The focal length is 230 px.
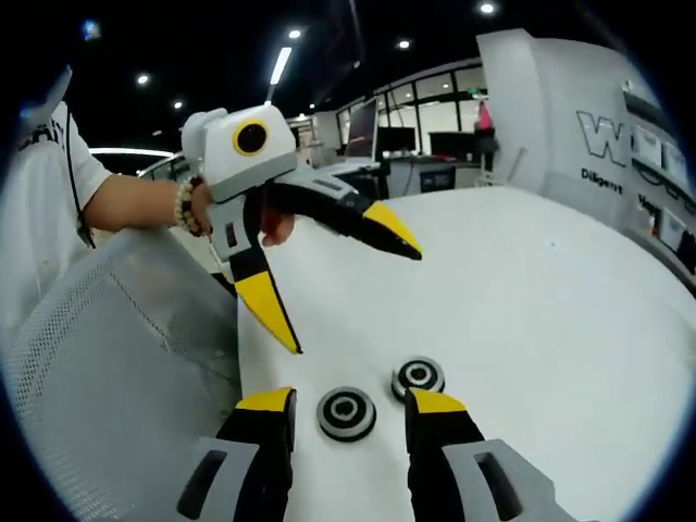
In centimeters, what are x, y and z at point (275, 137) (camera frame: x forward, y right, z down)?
(14.0, -5.5, -10.2)

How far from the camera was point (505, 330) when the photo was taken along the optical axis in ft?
0.67

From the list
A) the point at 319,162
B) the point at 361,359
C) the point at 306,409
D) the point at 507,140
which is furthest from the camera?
the point at 319,162

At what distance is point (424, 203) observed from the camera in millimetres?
627

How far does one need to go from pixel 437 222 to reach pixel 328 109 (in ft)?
17.57

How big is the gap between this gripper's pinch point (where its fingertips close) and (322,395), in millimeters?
69

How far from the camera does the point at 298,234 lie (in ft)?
1.67

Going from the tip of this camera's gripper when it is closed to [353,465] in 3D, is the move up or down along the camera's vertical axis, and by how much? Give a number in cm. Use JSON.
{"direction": "down", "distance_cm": 7.0}

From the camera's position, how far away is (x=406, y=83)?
288.1 centimetres

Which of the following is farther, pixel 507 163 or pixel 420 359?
pixel 507 163

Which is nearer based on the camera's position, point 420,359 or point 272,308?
point 272,308

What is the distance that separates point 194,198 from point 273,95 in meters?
4.74

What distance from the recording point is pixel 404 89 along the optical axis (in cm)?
304.9

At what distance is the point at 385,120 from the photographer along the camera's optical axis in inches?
148.36

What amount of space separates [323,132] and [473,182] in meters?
3.84

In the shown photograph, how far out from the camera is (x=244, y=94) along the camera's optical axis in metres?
2.81

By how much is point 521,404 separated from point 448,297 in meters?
0.16

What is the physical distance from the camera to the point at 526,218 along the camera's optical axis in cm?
48.9

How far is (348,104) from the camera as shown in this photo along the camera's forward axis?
13.536 ft

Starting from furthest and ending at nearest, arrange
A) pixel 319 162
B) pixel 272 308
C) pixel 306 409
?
pixel 319 162 > pixel 306 409 > pixel 272 308

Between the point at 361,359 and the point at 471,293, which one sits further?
the point at 471,293

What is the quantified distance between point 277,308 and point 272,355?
12.4 cm

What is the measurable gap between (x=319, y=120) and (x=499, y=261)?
540.2 cm

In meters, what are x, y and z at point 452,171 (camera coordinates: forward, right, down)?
(1.940, 1.007, -1.041)

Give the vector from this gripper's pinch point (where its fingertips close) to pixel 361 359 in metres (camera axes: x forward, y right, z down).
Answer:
(0.079, 0.006, 0.015)

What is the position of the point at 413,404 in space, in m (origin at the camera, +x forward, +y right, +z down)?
(0.088, 0.028, 0.057)

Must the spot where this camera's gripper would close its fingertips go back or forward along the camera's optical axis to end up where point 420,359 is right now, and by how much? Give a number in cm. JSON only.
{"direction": "forward", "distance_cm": 4.8}
